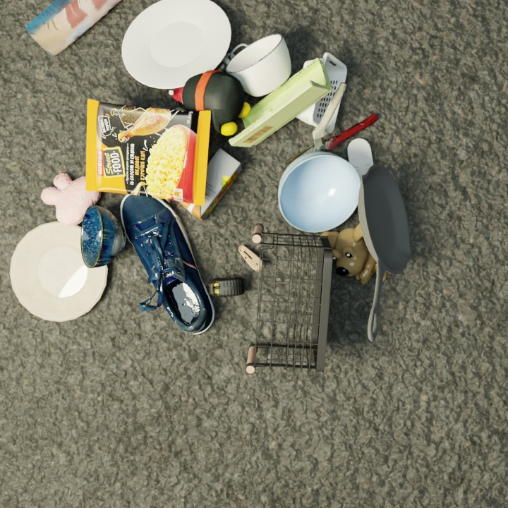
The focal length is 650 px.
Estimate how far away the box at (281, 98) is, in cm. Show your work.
Endpoints: (229, 143), (326, 72)
Actual size ≈ 21.0 cm
Size in the image = sqrt((326 - 229)^2 + (143 - 72)^2) = 120 px
Distance from the camera = focal length * actual size / size in the image = 650 * 21.0 / 120 = 113.8 cm
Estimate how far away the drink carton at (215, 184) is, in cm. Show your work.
Endpoints: (232, 156), (190, 213)
Actual size ≈ 12.9 cm
Size in the image = sqrt((232 - 190)^2 + (213 - 156)^2) = 71 px
Distance from the camera = focal length * actual size / size in the image = 650 * 12.9 / 71 = 118.1 cm
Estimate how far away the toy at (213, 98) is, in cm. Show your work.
Endpoints: (175, 88), (236, 132)
Actual size ≈ 13.1 cm
Size in the image = sqrt((236 - 175)^2 + (132 - 88)^2) = 75 px
Distance from the camera = focal length * actual size / size in the image = 650 * 13.1 / 75 = 113.5 cm
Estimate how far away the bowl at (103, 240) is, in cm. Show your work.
Endpoints: (96, 205), (96, 267)
Actual size ≈ 11.1 cm
Size in the image = 267 - 205 = 62 px
Distance from the camera = focal length * actual size / size in the image = 650 * 11.1 / 62 = 116.4 cm
